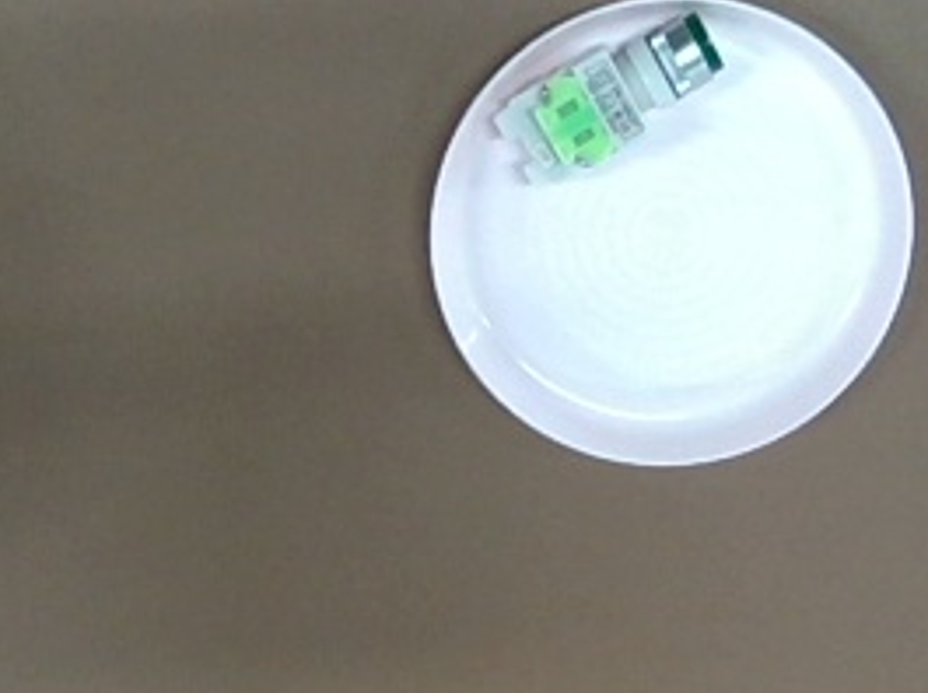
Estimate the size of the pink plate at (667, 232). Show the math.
Actual size ≈ 18.5 cm
Edges: (500, 402), (842, 60)
Size in the image = √((842 − 500)² + (402 − 60)²) = 484 px
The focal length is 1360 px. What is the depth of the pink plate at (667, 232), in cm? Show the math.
Distance = focal length × actual size ÷ size in the image = 1360 × 18.5 ÷ 484 = 52.0 cm
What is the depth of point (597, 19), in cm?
49.9
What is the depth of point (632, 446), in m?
0.560
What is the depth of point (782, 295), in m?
0.543
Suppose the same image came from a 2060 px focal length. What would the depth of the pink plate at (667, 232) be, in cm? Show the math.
Distance = focal length × actual size ÷ size in the image = 2060 × 18.5 ÷ 484 = 78.7 cm
